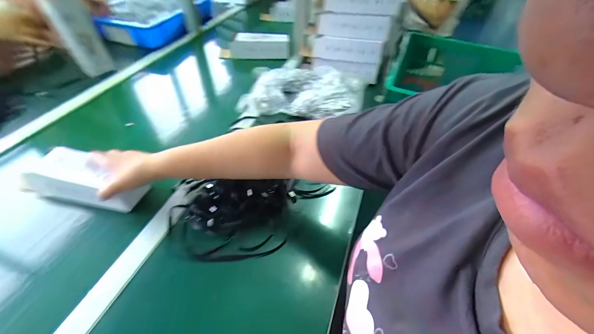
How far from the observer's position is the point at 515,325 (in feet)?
0.50

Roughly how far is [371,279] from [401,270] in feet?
0.12

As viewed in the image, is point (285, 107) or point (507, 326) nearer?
point (507, 326)

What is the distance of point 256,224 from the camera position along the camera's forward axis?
1.453 ft

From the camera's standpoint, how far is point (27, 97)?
2.131ft

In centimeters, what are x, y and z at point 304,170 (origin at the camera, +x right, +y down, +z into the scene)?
(1.1, 0.5, 37.2)

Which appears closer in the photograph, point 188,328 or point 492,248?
point 492,248

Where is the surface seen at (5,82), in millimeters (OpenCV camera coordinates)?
(-966, -282, 833)

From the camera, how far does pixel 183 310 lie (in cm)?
40.9

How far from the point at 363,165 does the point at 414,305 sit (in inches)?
5.76

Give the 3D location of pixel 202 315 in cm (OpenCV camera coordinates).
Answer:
(-15.7, 24.7, 41.7)

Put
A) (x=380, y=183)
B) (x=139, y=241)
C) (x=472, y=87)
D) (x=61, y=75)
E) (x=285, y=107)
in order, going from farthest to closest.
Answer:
(x=61, y=75)
(x=285, y=107)
(x=139, y=241)
(x=380, y=183)
(x=472, y=87)

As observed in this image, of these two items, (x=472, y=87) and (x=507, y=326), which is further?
(x=472, y=87)

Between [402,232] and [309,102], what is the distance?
0.45 meters

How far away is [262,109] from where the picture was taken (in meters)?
0.65

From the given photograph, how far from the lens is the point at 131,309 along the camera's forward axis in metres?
0.38

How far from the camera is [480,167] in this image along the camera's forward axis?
0.20 m

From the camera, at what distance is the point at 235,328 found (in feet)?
1.39

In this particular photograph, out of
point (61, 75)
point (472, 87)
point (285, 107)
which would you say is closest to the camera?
point (472, 87)

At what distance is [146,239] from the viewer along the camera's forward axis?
405 mm

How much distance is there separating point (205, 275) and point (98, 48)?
76.5 centimetres

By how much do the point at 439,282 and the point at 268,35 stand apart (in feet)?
2.84

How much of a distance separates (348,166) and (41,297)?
1.631 ft
